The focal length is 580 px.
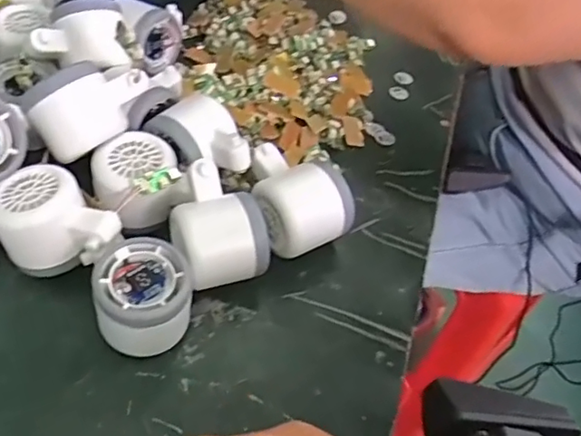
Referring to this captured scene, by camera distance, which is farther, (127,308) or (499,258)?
(499,258)

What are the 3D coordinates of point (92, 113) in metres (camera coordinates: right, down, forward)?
(-0.136, -0.072, 0.386)

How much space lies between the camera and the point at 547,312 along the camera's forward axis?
115.9 cm

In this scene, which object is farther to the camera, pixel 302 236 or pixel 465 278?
pixel 465 278

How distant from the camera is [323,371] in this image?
375 millimetres

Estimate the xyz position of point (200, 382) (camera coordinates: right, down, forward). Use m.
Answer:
(-0.056, 0.103, 0.356)

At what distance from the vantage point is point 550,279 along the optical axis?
74.4 centimetres

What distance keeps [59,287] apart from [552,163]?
54.2cm

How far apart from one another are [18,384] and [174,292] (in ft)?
0.36

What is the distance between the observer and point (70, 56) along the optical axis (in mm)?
438

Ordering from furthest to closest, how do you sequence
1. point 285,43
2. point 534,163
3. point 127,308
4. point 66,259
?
point 534,163 → point 285,43 → point 66,259 → point 127,308

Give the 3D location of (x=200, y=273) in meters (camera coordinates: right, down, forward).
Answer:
(-0.057, 0.035, 0.362)

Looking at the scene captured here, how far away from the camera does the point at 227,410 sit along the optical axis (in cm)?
34.8

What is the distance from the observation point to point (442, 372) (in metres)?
0.92

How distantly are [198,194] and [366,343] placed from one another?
15.0 cm

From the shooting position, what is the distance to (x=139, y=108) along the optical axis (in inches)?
16.72

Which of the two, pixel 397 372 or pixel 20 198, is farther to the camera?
pixel 397 372

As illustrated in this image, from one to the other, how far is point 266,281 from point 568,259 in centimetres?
45.2

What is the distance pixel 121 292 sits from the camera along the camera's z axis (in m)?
0.33

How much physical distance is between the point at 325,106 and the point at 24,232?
0.28m

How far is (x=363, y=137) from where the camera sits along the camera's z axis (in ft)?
1.69

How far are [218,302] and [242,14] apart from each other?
0.31m

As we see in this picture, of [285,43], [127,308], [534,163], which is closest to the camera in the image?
[127,308]
